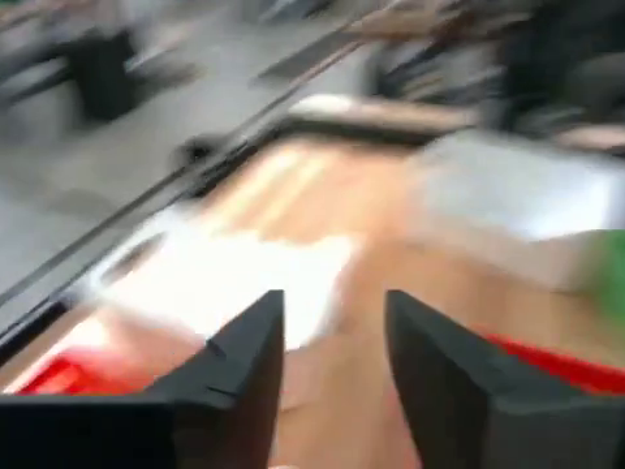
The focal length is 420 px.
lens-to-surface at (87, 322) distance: 0.42 metres
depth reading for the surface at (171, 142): 2.93 metres
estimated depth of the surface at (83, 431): 0.03 metres
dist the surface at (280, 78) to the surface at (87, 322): 3.62 metres
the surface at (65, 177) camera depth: 2.62 metres
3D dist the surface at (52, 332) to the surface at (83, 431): 0.45 metres
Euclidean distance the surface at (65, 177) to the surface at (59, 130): 0.87 metres
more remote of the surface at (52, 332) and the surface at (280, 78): the surface at (280, 78)
